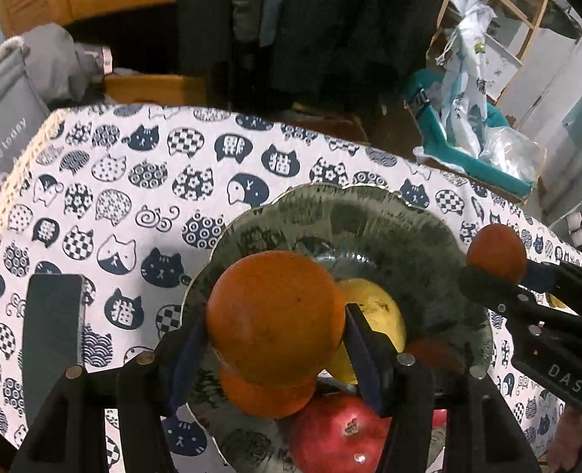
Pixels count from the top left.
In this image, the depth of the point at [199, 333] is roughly 9.1cm.
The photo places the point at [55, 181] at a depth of 19.7cm.
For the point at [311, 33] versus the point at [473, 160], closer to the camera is the point at [311, 33].
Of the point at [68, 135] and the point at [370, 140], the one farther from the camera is the point at [370, 140].
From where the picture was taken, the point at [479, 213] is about 26.7cm away.
